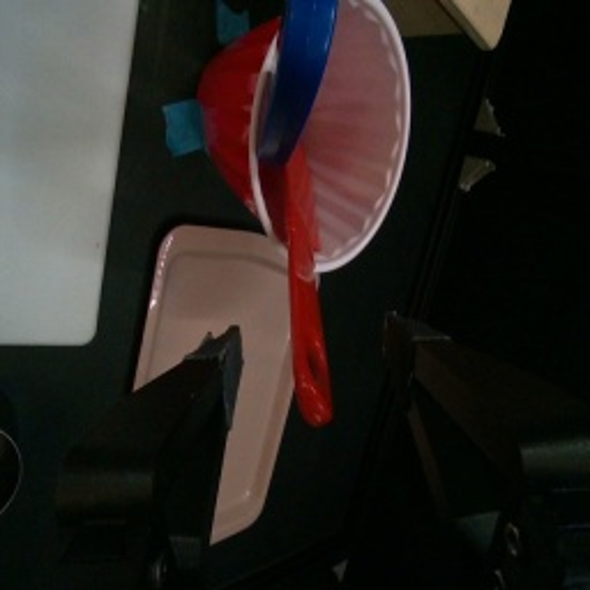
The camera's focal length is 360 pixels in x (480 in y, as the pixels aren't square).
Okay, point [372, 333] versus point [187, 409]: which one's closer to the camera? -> Weighing point [372, 333] against point [187, 409] for camera distance, the nearer is point [187, 409].
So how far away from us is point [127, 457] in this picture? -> The depth of point [127, 457] is 71mm.
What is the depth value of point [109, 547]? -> The camera is separated from point [109, 547] by 67mm.
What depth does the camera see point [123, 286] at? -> The z-distance from the camera to point [123, 286] is 232mm.
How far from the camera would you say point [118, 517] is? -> Point [118, 517] is at a depth of 69mm.
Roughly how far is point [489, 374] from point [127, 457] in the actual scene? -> Point [127, 457] lies at a distance from point [489, 374] of about 87mm.
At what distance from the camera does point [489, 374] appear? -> From where the picture was taken, point [489, 374] is about 93mm away.
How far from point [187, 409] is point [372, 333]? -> Point [372, 333] and point [187, 409] sit about 355mm from each other.
